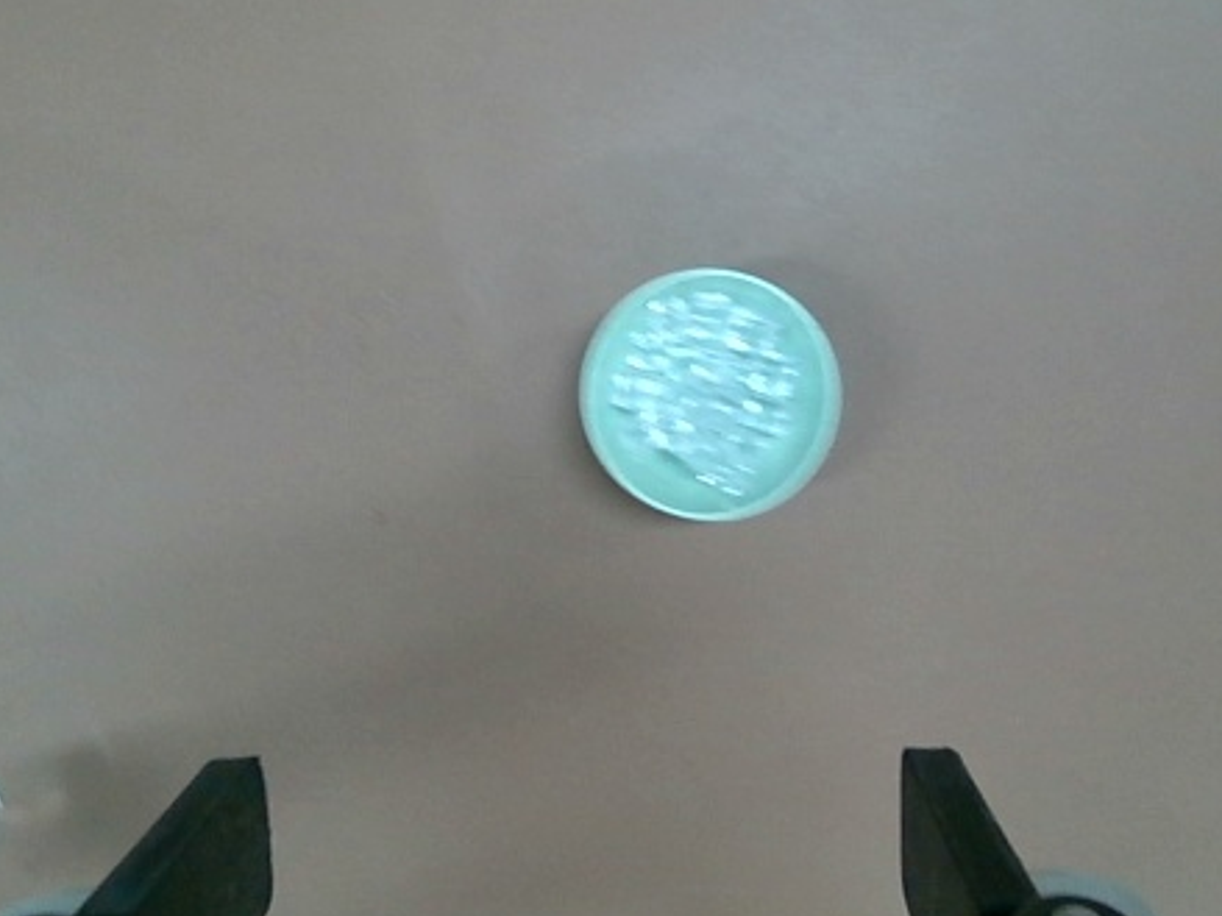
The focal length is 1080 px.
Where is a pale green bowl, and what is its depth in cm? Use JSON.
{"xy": [655, 474], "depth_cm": 60.0}
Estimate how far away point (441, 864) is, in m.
0.65
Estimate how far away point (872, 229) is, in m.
0.62
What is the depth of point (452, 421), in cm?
62.6
